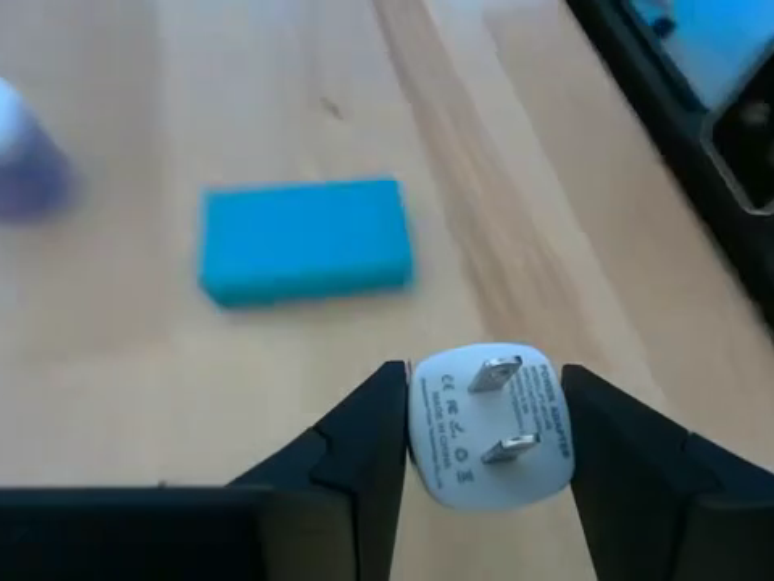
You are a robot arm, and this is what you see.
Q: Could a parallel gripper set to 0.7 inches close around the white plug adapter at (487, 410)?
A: No.
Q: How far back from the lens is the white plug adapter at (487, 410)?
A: About 3.7 inches from the camera.
